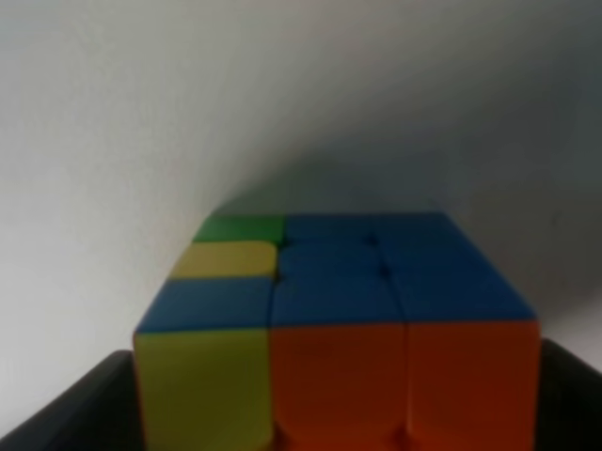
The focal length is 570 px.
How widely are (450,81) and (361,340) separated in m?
0.070

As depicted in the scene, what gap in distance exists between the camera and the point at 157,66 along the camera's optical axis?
13.0 centimetres

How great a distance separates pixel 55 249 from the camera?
0.462 ft

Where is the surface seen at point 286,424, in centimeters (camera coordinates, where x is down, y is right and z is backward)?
(3.1, -0.2, -8.8)

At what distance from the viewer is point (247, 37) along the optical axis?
0.419ft

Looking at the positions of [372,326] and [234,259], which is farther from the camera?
[234,259]

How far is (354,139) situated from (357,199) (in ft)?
0.047

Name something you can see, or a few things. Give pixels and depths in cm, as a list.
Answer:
- cube (338,320): 8.6 cm

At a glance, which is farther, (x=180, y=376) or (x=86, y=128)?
(x=86, y=128)

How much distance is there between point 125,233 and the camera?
139 mm

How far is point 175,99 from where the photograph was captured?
0.131 m

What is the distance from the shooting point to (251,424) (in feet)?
0.290

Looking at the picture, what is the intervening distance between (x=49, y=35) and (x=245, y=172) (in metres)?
0.053

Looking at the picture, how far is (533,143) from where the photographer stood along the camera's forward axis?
131 mm

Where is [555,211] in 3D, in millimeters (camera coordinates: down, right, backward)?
(-2, 60, -135)

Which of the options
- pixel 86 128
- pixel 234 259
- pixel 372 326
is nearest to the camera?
pixel 372 326

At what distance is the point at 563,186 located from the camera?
0.438 ft

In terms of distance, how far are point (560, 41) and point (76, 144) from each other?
11.1 cm
